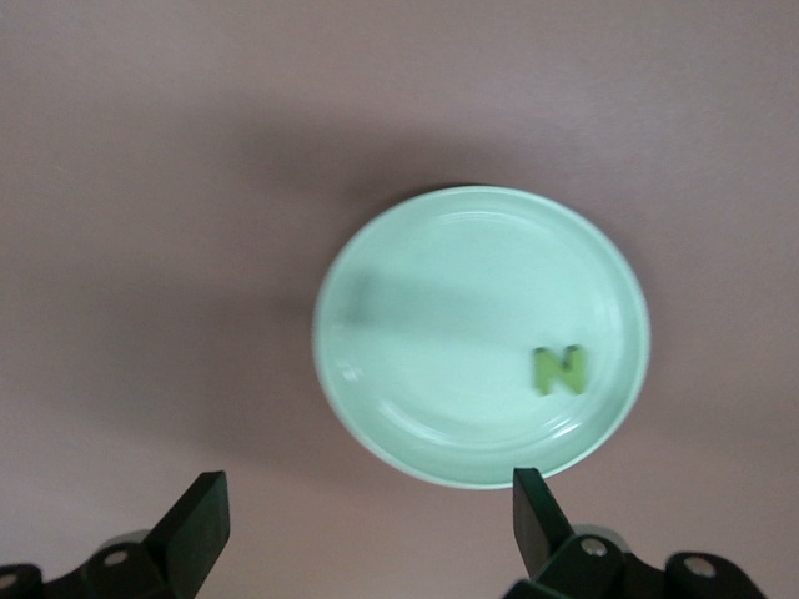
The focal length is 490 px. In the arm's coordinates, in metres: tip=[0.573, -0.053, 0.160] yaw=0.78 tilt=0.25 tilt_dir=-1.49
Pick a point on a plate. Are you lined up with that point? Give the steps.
Plate: at (481, 332)
Going straight down, the gripper lands at: (422, 319)
Gap right in the image ~ 0.038 m
Gap up in the image ~ -0.008 m
Image right, in the arm's axes = (cos(yaw), sin(yaw)) = (cos(0.78), sin(0.78)) = (0.711, 0.703)
Image up, in the arm's axes = (-sin(yaw), cos(yaw)) = (-0.703, 0.711)
Move = gap right * image right + gap up * image up = 0.038 * (0.711, 0.703) + (-0.008) * (-0.703, 0.711) = (0.033, 0.021) m
Target = tip + move = (0.573, -0.053) + (0.033, 0.021) = (0.606, -0.032) m
Distance to move = sqrt(0.033**2 + 0.021**2) = 0.039 m
Lined up (within 0.02 m)? 0.039 >= 0.02, so no
